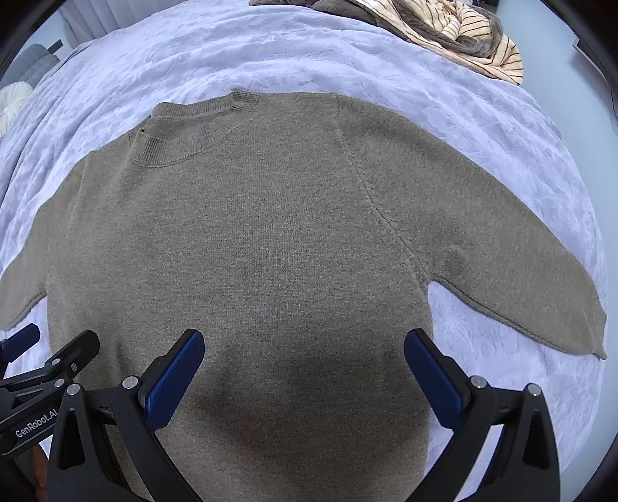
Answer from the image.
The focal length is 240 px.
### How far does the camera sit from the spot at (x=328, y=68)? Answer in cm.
~20.4 centimetres.

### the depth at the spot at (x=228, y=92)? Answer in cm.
~20.8 centimetres.

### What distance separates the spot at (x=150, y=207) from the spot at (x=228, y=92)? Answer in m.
~0.155 metres.

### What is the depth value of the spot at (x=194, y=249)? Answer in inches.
~6.6 inches.

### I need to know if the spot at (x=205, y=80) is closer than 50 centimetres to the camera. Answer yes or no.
Yes.

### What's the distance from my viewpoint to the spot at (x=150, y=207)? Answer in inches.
~7.0 inches.

